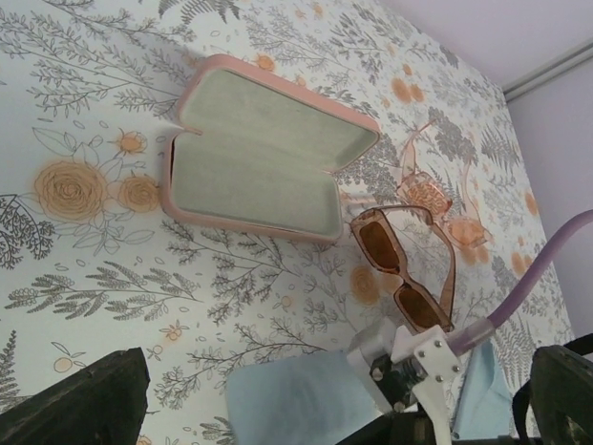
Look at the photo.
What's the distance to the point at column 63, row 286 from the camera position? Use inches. 9.9
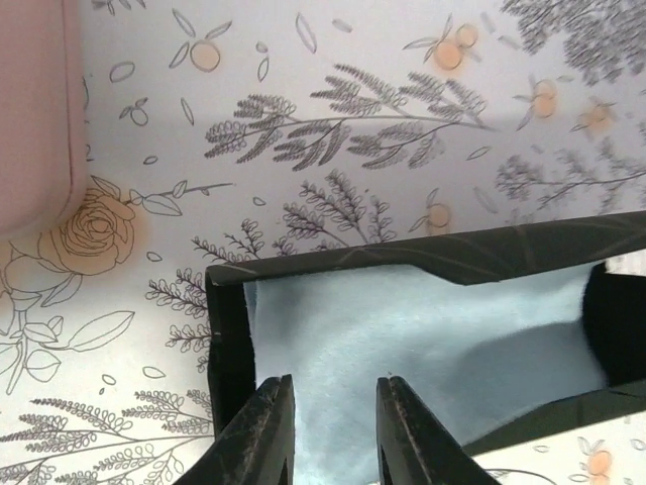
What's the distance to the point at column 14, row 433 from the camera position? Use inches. 5.1
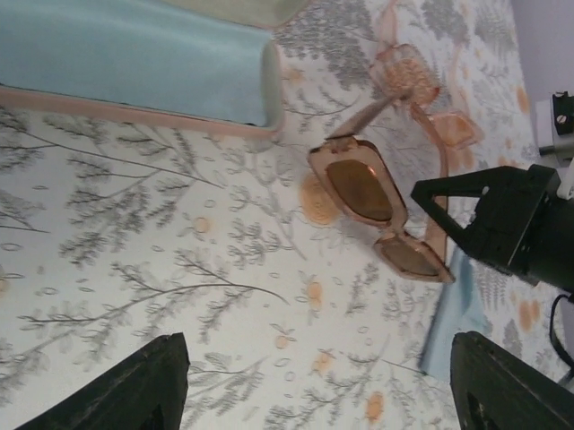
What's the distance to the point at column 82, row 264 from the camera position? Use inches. 7.2
